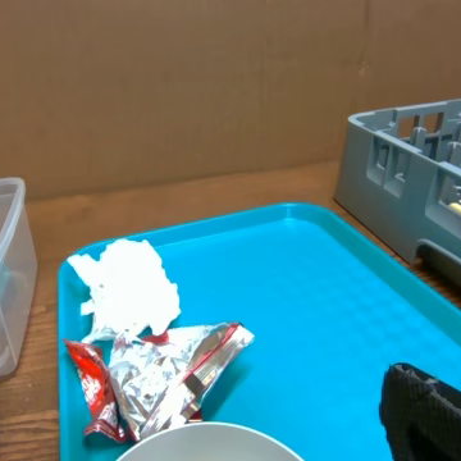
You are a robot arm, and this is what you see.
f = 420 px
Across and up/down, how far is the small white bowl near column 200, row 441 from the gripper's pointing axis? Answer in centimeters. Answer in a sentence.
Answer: It's 0.8 cm right and 12.1 cm down in the gripper's frame.
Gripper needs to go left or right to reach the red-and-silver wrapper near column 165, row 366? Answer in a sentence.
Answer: In this image, the red-and-silver wrapper near column 165, row 366 sits on the gripper's left.
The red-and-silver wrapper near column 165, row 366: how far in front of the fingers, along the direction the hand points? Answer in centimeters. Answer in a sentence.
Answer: Depth-wise, along the approach, the red-and-silver wrapper near column 165, row 366 lies in front of the fingers by 13.8 cm.
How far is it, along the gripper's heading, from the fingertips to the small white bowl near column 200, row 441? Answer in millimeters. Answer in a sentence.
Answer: Moving straight along its axis, the tool tip reaches the level of the small white bowl near column 200, row 441 after 75 mm.
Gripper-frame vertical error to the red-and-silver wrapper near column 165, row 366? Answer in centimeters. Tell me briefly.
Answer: It's 13.0 cm down.
